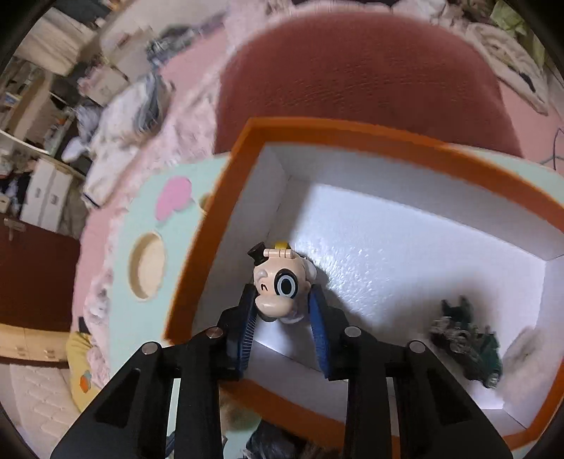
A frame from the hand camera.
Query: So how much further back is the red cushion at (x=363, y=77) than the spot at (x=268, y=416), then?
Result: 5.4 cm
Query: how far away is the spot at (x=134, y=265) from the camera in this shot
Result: 21.5 cm
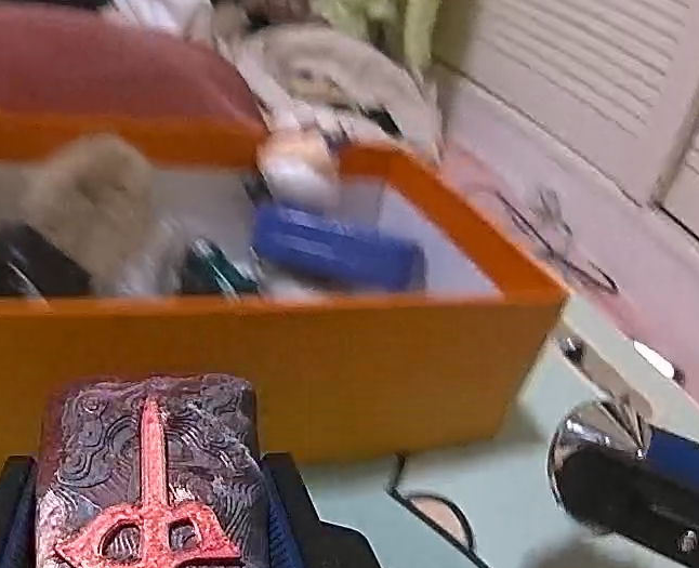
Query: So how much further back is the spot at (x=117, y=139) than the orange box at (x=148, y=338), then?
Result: 8.2 cm
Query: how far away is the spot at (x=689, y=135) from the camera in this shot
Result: 80.5 cm
